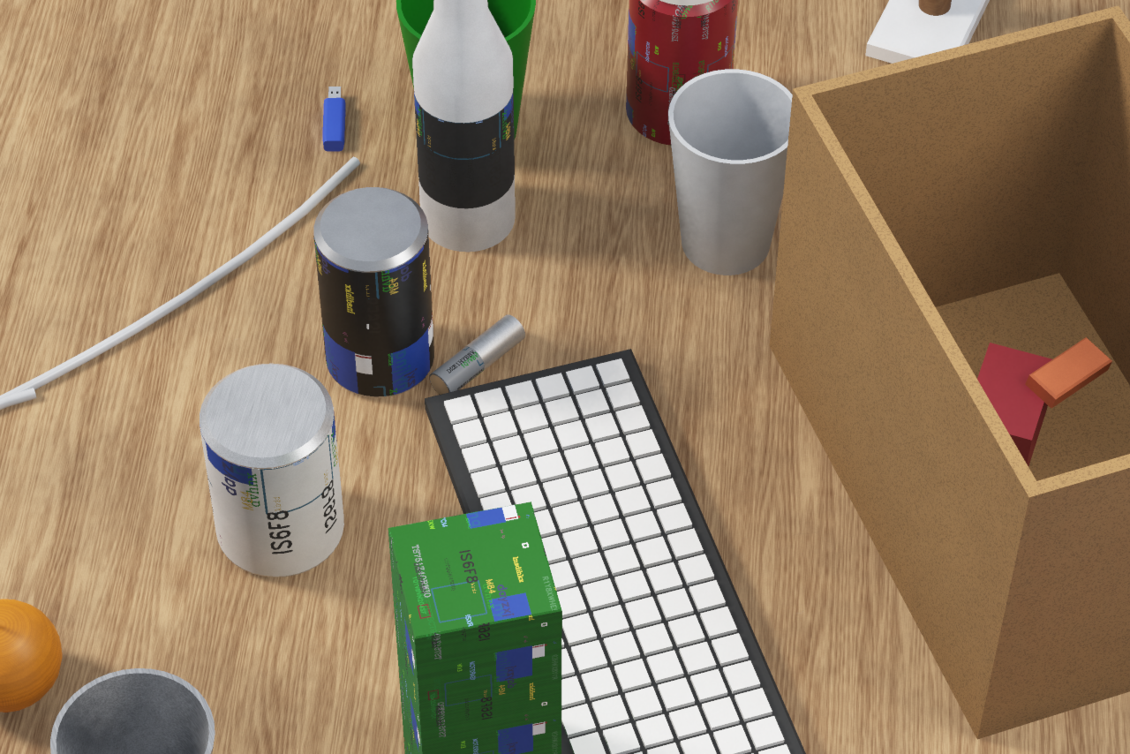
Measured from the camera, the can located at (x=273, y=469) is 1.54 metres away.
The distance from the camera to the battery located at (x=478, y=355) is 1.71 metres.
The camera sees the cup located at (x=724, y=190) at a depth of 1.70 metres.
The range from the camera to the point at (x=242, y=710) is 1.57 metres.
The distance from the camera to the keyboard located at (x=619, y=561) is 1.61 metres.
